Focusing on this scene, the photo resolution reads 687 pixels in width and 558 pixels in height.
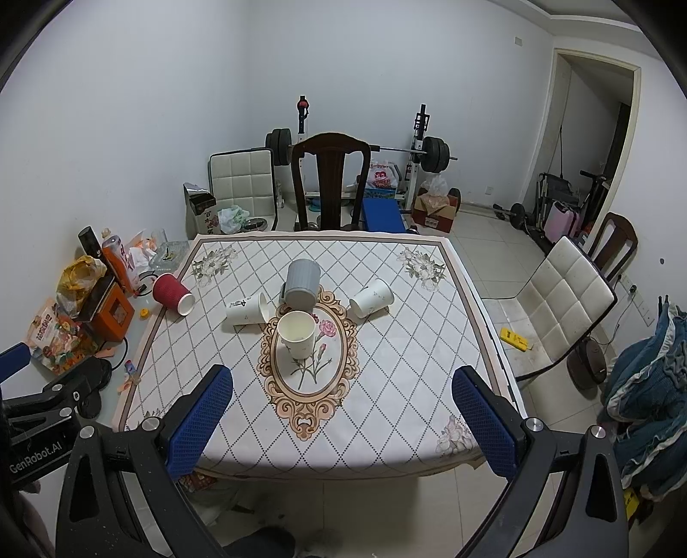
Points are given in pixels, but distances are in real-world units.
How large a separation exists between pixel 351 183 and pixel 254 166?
4.056ft

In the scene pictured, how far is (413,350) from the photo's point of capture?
582 mm

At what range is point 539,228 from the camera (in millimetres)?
2384

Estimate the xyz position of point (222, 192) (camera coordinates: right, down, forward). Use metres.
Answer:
(-0.742, -0.620, 1.461)

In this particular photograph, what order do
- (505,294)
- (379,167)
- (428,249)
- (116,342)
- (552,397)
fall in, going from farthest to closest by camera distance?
(379,167)
(505,294)
(552,397)
(428,249)
(116,342)

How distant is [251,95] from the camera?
1.760 meters

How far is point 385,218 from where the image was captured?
1.951 m

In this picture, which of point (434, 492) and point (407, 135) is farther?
point (407, 135)

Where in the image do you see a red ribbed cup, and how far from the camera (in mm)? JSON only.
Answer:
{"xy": [172, 293], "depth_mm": 584}

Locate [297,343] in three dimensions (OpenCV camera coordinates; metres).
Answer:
(-0.082, 0.098, 0.496)

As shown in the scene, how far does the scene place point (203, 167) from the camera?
4.259ft

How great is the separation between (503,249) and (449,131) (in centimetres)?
127.5

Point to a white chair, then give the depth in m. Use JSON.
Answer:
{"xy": [563, 309], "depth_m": 0.831}

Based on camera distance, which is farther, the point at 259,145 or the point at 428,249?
the point at 259,145

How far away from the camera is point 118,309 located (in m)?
0.537

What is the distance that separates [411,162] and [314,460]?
2.372 meters

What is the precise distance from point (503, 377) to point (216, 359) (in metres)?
0.671

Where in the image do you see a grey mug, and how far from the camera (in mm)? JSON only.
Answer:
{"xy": [302, 283], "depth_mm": 610}

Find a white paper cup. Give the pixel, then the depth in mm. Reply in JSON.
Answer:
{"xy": [296, 333], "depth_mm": 524}

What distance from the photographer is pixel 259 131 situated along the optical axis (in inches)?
79.77

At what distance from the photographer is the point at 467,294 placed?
2.337 feet
